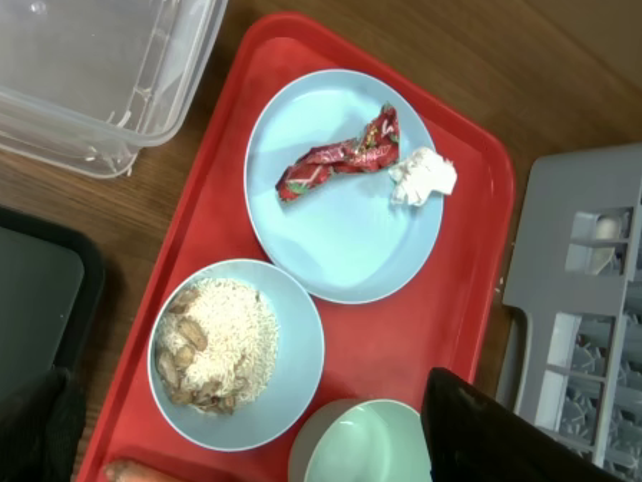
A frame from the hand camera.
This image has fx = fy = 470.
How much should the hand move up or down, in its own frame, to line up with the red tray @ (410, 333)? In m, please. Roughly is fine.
0.19 down

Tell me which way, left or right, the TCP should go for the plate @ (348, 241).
right

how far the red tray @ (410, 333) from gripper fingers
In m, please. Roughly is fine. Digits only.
0.34

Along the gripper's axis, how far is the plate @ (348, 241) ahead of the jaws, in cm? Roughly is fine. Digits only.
27

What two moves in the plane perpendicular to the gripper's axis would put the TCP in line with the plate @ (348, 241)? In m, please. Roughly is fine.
0.08 right / 0.11 down

